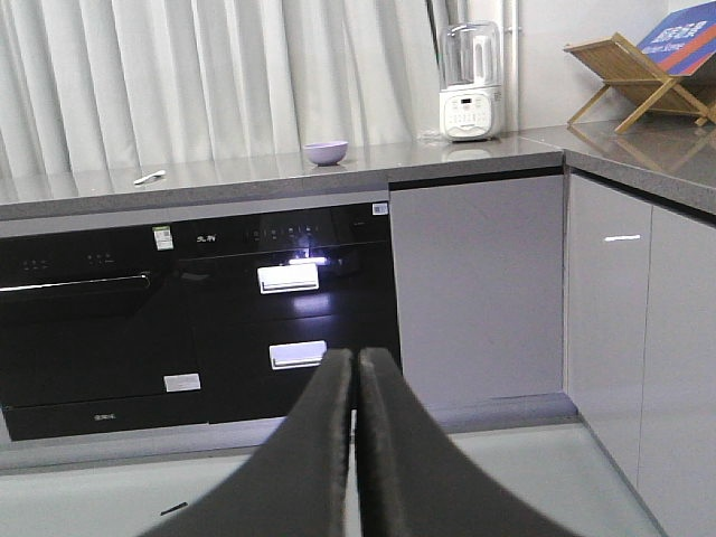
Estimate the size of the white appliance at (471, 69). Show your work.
Actual span ~ 34.8 cm
Endpoints: (471, 22), (471, 139)
Span in the image = 139 - 22 = 117 px
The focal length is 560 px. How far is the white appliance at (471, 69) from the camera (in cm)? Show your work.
Depth = focal length * actual span / span in the image = 560 * 34.8 / 117 = 166.6 cm
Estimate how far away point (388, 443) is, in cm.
5.7
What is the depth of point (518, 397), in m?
1.625
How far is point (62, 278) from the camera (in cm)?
149.8
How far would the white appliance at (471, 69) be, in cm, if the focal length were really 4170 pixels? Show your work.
Depth = focal length * actual span / span in the image = 4170 * 34.8 / 117 = 1240.3 cm
